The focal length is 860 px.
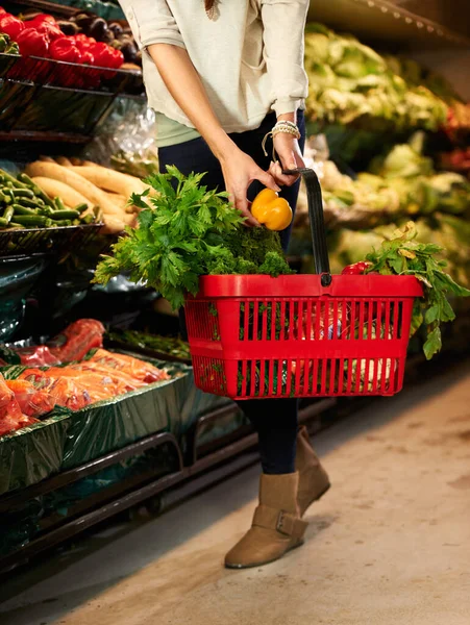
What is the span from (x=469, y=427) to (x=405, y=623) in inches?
75.9

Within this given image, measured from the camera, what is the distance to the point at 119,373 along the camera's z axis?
107 inches

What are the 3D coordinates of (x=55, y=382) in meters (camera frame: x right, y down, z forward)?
(-0.51, 0.20, 2.47)

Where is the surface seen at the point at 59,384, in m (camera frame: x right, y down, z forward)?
(-0.50, 0.21, 2.46)

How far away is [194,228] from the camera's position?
1812 millimetres

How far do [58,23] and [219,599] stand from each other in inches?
74.2

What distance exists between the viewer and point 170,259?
1.81m

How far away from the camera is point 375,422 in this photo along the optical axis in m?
4.00

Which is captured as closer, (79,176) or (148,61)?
(148,61)

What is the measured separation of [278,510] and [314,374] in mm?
709

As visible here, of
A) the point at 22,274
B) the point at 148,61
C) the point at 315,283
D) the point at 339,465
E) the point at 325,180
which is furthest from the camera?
the point at 325,180

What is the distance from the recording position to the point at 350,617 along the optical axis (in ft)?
6.81

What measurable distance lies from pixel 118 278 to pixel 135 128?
2.10ft

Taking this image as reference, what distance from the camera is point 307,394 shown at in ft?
6.19

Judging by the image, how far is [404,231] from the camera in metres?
2.11

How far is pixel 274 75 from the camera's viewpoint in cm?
217

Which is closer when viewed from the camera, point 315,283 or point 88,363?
point 315,283

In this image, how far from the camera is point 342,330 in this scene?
187cm

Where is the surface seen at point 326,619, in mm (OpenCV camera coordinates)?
(220, 736, 2072)

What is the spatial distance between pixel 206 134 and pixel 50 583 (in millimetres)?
1302

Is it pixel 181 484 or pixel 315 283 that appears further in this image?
pixel 181 484

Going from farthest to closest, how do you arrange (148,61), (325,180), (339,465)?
(325,180) > (339,465) > (148,61)

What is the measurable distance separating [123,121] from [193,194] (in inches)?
67.8
